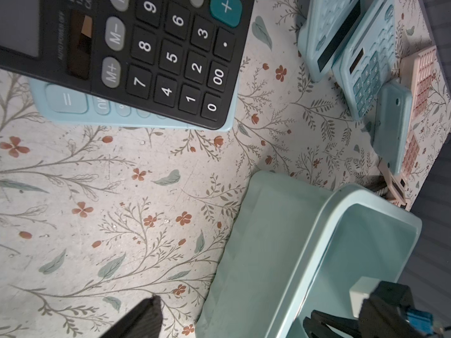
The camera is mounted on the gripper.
### How far is the black calculator at (119, 55) beyond where the jaws currently end, along the gripper axis? Reply in plain English.
Estimated 9.6 centimeters.

### Gripper needs to go left or right to reach the black calculator at (119, 55)? Reply in plain English.
The black calculator at (119, 55)? left.

### Looking at this wrist-camera photo, should the end effector go up or down to be pointed right at the black calculator at (119, 55)? Reply in plain English.
Up, as the camera sees it.

